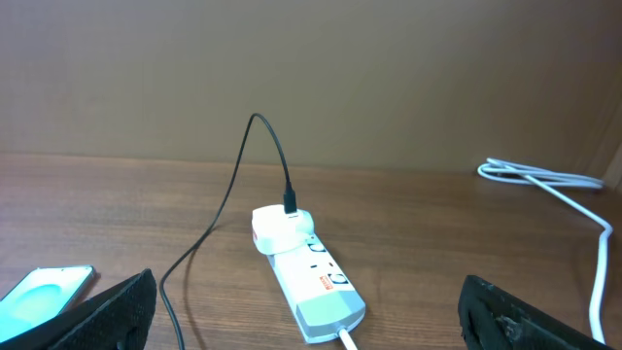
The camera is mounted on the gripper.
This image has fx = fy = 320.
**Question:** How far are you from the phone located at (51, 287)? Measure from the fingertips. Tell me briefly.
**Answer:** The gap is 35.6 centimeters.

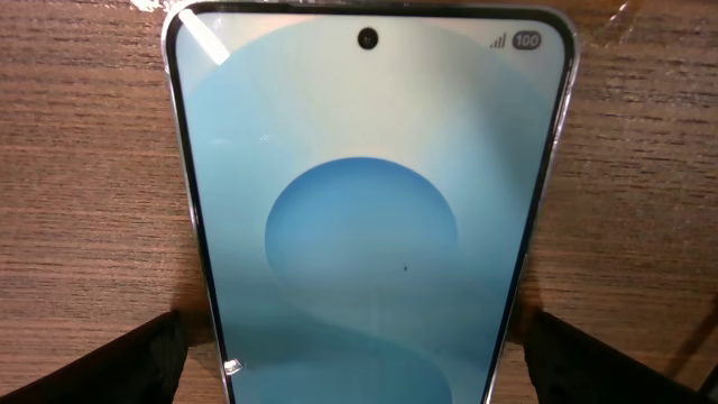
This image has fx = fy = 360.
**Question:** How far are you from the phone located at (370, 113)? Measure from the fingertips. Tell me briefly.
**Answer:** The gap is 5.7 centimeters.

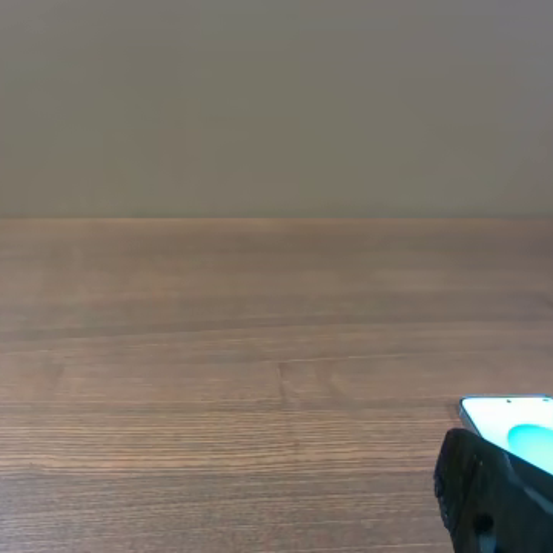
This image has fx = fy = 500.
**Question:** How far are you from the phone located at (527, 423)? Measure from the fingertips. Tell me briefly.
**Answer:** The gap is 32.1 centimeters.

